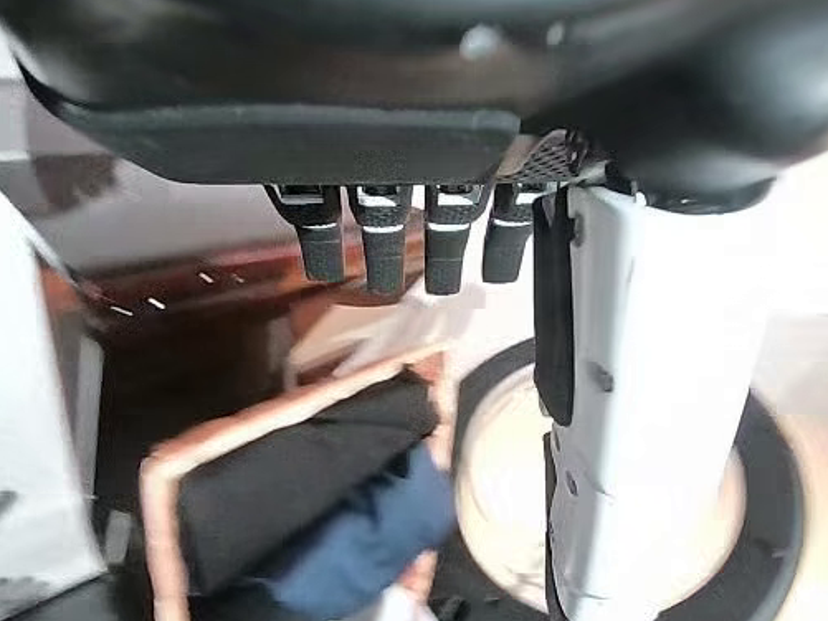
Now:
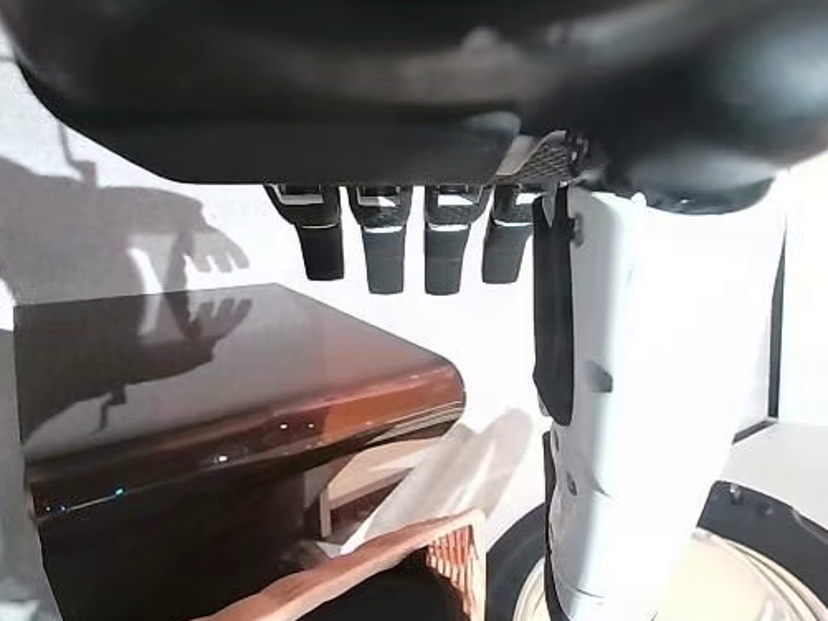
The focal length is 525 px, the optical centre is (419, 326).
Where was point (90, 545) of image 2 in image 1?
[136, 351]
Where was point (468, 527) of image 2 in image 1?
[440, 353]
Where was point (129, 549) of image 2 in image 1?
[166, 357]
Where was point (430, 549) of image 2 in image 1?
[412, 365]
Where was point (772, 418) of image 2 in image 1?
hidden
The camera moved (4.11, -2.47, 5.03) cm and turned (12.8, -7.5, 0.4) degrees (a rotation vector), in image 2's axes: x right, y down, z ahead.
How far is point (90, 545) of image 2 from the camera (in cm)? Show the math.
Same point in image 1: (136, 351)
Lens distortion: small
Corrected for the turn = (136, 351) rotated by (-12.8, 7.5, -0.4) degrees = (212, 469)
Parallax in x = 212 − 90 = 122 px
Pixels from centre = 212 − 419 = -207 px
Depth = (focal length × move right − pixels from centre × move ahead) ÷ parallax = (525 × 4.11 − (-207) × 5.03) ÷ 122 = (2157.75 − (-1041.21)) ÷ 122 = 3198.96 ÷ 122 = 26.2 cm
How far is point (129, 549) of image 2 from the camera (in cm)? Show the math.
Same point in image 1: (166, 357)
Lens distortion: small
Corrected for the turn = (166, 357) rotated by (-12.8, 7.5, -0.4) degrees = (239, 475)
Parallax in x = 239 − 129 = 110 px
Pixels from centre = 239 − 419 = -180 px
Depth = (focal length × move right − pixels from centre × move ahead) ÷ parallax = (525 × 4.11 − (-180) × 5.03) ÷ 110 = (2157.75 − (-905.4)) ÷ 110 = 3063.15 ÷ 110 = 27.8 cm
